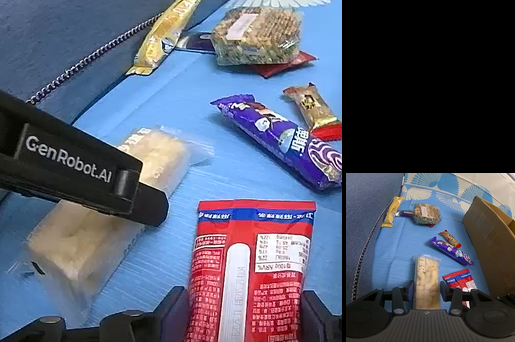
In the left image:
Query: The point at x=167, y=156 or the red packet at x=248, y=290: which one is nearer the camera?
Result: The red packet at x=248, y=290.
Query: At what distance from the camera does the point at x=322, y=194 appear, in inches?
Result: 8.4 inches.
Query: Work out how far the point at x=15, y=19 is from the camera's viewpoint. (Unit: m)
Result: 0.255 meters.
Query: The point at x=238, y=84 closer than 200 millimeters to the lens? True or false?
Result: False.
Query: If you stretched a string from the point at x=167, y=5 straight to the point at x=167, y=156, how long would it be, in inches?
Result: 10.7 inches.
